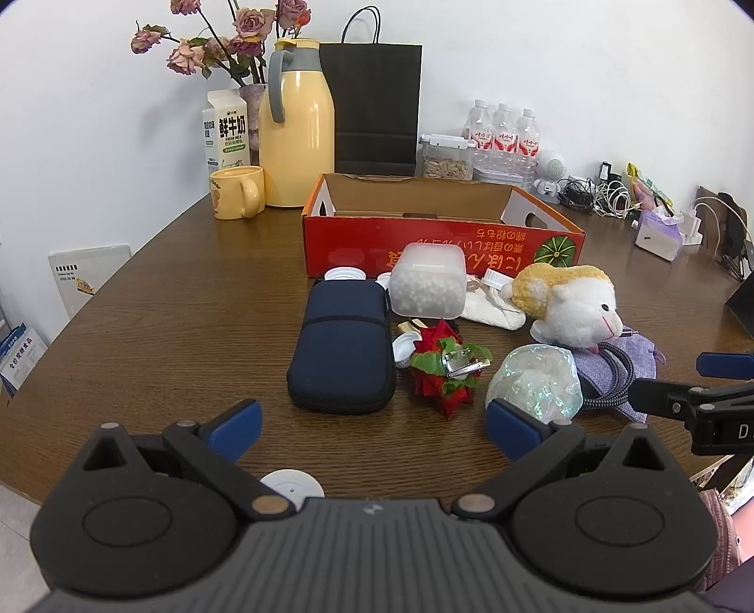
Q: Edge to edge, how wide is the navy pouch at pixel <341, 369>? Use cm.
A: 6.8 centimetres
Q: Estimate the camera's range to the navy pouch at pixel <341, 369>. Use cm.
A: 22.7 centimetres
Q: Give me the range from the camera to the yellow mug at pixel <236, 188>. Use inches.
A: 20.1 inches
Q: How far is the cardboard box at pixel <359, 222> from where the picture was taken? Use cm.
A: 34.0 centimetres
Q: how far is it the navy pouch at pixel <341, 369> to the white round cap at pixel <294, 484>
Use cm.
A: 8.6 centimetres
